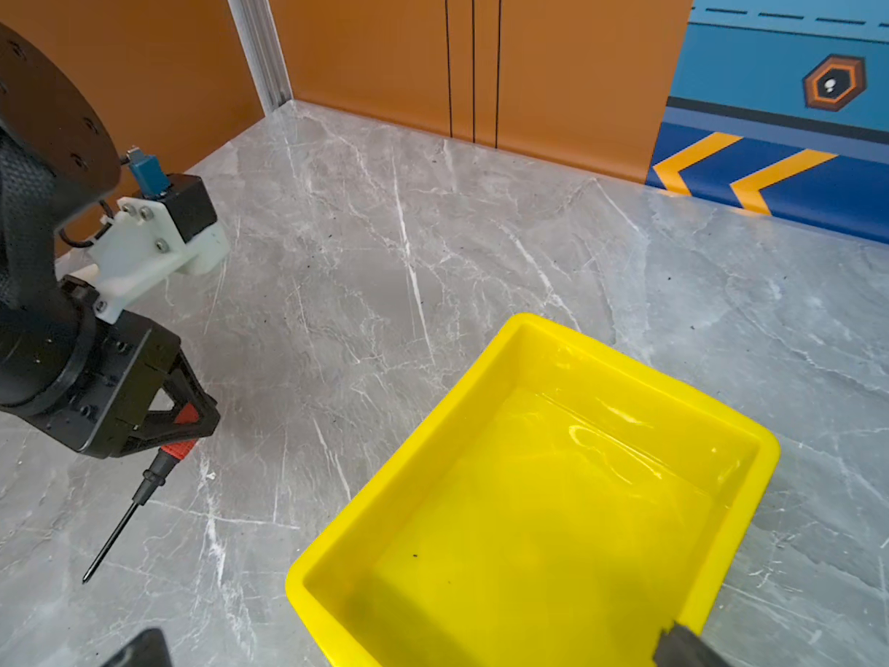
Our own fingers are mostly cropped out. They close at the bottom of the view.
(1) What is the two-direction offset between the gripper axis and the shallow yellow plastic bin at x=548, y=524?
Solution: Right: 3.8 in, down: 6.1 in
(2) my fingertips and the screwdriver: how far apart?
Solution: About 10.6 in
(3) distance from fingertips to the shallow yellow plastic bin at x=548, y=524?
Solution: About 10.5 in
